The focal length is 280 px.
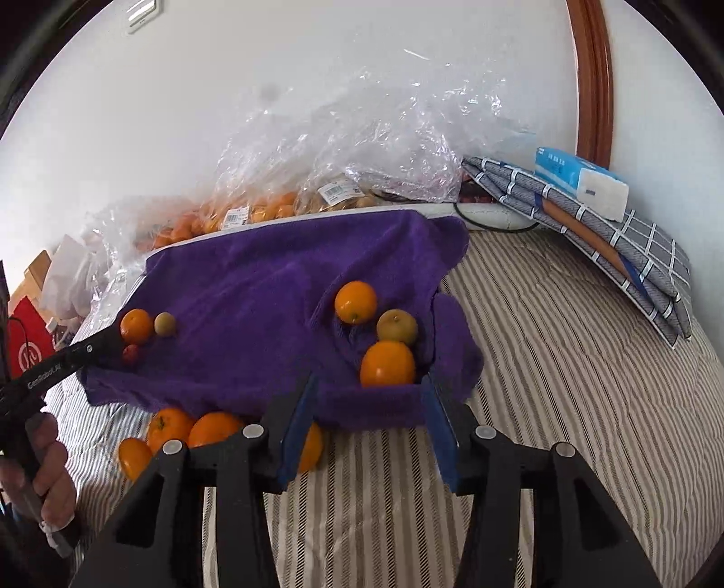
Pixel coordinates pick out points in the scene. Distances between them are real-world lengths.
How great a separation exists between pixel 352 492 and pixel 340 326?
0.384ft

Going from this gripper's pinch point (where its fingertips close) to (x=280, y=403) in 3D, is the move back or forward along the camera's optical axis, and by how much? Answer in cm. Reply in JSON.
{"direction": "back", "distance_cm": 4.1}

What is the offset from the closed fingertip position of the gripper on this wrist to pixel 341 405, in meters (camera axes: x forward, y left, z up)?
(0.006, 0.014, -0.013)

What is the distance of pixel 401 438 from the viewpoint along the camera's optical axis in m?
0.148

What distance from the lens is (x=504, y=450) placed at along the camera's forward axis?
0.215 ft

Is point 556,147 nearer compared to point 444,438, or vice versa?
point 444,438

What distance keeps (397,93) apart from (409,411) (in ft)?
1.095

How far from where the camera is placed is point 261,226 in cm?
29.6

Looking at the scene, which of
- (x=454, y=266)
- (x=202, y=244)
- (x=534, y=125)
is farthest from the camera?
(x=534, y=125)

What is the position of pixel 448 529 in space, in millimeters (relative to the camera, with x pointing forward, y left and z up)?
(104, -41, -114)

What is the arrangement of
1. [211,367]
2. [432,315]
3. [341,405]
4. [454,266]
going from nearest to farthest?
[341,405] < [432,315] < [211,367] < [454,266]

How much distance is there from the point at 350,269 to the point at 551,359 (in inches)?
7.12

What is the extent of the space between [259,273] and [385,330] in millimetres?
170

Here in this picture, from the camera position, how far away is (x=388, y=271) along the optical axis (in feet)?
0.798

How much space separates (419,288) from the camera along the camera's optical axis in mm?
203

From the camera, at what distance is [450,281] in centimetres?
24.3

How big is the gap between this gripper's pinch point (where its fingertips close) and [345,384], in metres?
0.047

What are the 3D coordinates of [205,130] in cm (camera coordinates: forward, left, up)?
(34.5, 27.5, 30.1)

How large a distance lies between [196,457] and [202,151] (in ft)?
1.616

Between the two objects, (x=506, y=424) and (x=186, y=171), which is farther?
(x=186, y=171)

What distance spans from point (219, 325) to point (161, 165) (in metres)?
0.408

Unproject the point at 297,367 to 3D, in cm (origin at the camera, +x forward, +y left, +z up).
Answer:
(18.9, 4.9, -4.2)

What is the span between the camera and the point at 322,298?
22.4 cm

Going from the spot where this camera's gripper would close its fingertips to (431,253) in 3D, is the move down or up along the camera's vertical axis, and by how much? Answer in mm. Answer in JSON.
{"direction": "up", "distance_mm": 79}

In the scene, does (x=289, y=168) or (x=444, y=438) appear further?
(x=289, y=168)

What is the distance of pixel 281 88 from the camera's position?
32.0 centimetres

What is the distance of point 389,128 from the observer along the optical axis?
310 millimetres
